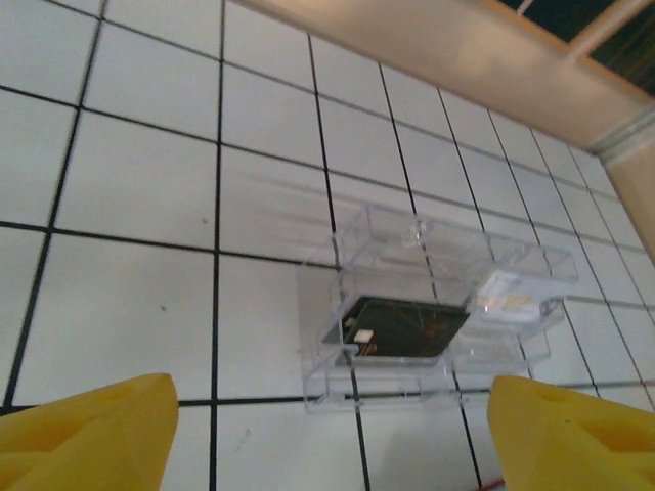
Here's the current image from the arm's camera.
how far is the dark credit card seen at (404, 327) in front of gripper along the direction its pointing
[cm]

14.0

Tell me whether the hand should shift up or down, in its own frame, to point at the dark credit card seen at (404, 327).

down

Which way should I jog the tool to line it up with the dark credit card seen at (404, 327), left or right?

right

